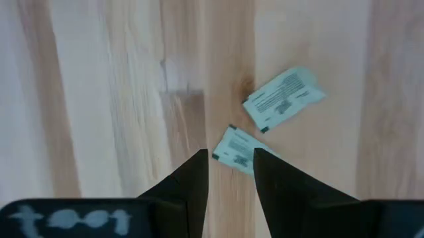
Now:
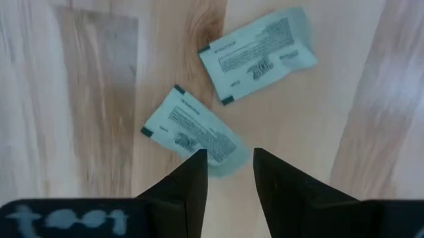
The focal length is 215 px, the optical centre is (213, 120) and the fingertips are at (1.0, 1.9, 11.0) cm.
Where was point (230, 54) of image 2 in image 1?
[262, 101]
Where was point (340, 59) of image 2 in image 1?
[343, 91]
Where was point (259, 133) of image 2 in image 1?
[291, 150]
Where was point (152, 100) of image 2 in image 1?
[216, 136]
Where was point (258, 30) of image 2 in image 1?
[278, 83]
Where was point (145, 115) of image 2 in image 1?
[213, 146]
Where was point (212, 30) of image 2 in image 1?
[248, 88]
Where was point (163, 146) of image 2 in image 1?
[226, 165]
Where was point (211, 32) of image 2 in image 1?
[247, 89]
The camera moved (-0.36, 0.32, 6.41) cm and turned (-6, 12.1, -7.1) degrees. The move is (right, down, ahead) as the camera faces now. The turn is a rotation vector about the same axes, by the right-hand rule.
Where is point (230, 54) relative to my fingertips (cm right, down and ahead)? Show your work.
In image 1: (262, 101)
Lens distortion: small
With the camera's turn undone = (262, 101) rotated by (6, -12.1, 7.1) degrees = (220, 82)
Shift in y = 82 − 54 = 28 px
Pixels from centre = 82 − 120 = -38 px
Depth = (focal length × move down − pixels from centre × move ahead) / shift = (215 × 0.32 − (-38) × 6.41) / 28 = (68.8 − (-243.58)) / 28 = 312.38 / 28 = 11.2 cm
Right of the camera = (x − centre x) × depth / focal length = (230 − 213) × 11.2 / 215 = 0.9 cm
Down from the camera = (y − centre y) × depth / focal length = (54 − 120) × 11.2 / 215 = -3.4 cm
From the fingertips = (right, down, depth) − fingertips = (0.9, -3.4, 11.2) − (1.0, 1.9, 11.0) = (-0.1, -5.3, 0.2) cm
Between the fingers? no
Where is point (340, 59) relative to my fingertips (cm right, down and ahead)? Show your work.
In image 1: (343, 91)
Lens distortion: small
With the camera's turn undone = (343, 91) rotated by (6, -12.1, 7.1) degrees = (292, 84)
Shift in x = 292 − 340 = -48 px
Pixels from centre = 292 − 213 = 79 px
Depth = (focal length × move right − pixels from centre × move ahead) / shift = (215 × (-0.36) − 79 × 6.41) / (-48) = (-77.4 − 506.39) / (-48) = -583.79 / (-48) = 12.2 cm
Right of the camera = (x − centre x) × depth / focal length = (340 − 213) × 12.2 / 215 = 7.2 cm
Down from the camera = (y − centre y) × depth / focal length = (59 − 120) × 12.2 / 215 = -3.5 cm
From the fingertips = (right, down, depth) − fingertips = (7.2, -3.5, 12.2) − (1.0, 1.9, 11.0) = (6.2, -5.4, 1.2) cm
Between the fingers? no
